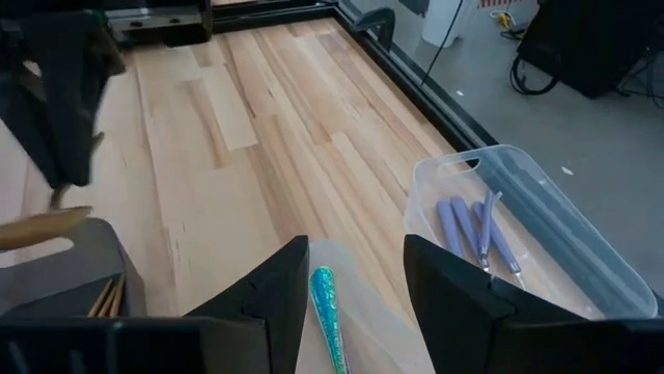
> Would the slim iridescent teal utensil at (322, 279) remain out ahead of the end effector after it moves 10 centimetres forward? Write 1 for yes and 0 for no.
1
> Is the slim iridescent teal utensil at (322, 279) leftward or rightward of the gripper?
left
